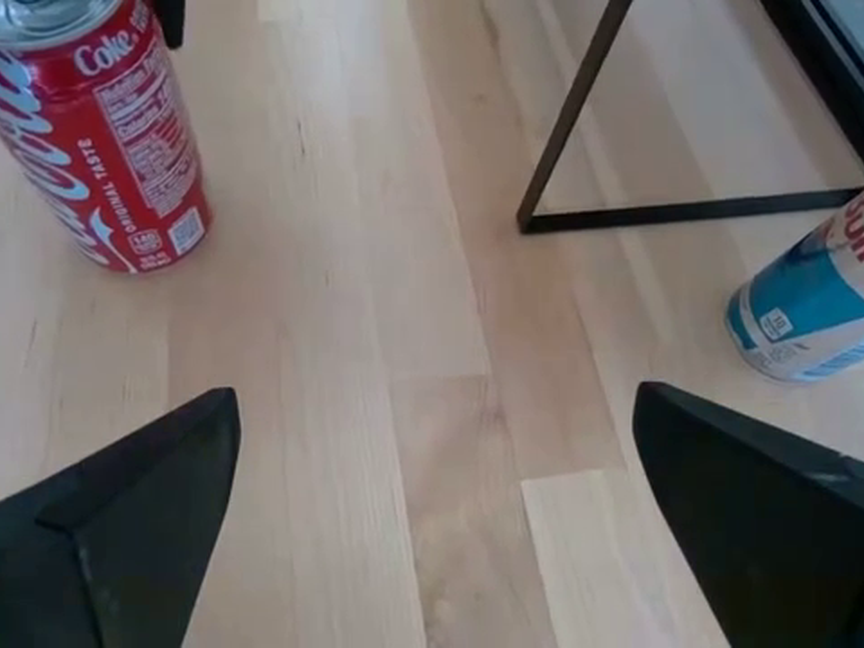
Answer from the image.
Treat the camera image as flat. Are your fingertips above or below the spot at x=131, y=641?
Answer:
The fingertips appear above the spot at x=131, y=641 in the camera image.
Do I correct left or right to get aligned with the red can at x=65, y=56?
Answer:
Left for the red can at x=65, y=56.
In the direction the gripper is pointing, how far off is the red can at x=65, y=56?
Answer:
It's 86 millimetres.
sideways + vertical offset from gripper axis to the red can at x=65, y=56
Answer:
You'd move 101 millimetres to the left and 69 millimetres up.
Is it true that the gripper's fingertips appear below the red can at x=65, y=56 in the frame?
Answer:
Yes.
